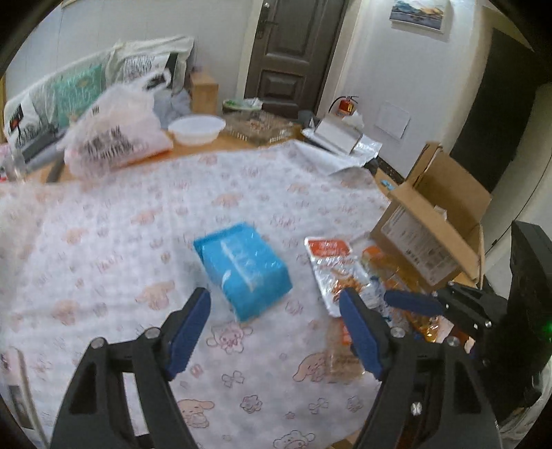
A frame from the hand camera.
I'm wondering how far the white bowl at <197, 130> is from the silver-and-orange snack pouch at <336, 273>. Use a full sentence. Measured point to point, the silver-and-orange snack pouch at <336, 273> and the white bowl at <197, 130> are 44.5 centimetres apart.
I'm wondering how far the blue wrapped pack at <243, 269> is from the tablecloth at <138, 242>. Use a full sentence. Measured point to point, the tablecloth at <138, 242> and the blue wrapped pack at <243, 269> are 15.8 centimetres apart.
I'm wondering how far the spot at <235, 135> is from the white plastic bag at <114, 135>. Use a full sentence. Measured point to point, the white plastic bag at <114, 135> and the spot at <235, 135> are 30.3 centimetres apart.
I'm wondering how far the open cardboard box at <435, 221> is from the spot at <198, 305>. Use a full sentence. Measured point to point, the spot at <198, 305> and the open cardboard box at <435, 221> are 25.5 centimetres apart.
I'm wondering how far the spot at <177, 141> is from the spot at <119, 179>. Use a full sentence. Measured point to point, the spot at <119, 179> and the spot at <177, 141> are 17.9 centimetres apart.
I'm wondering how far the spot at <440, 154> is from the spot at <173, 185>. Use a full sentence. Measured point to point, the spot at <173, 185> and the spot at <440, 154> are 50.9 centimetres apart.
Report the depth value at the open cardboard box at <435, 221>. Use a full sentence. From where the picture was taken, the open cardboard box at <435, 221> is about 19.8 centimetres away.
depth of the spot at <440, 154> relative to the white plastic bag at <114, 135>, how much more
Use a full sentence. From the viewpoint, the spot at <440, 154> is farther than the white plastic bag at <114, 135> by approximately 4.4 centimetres.
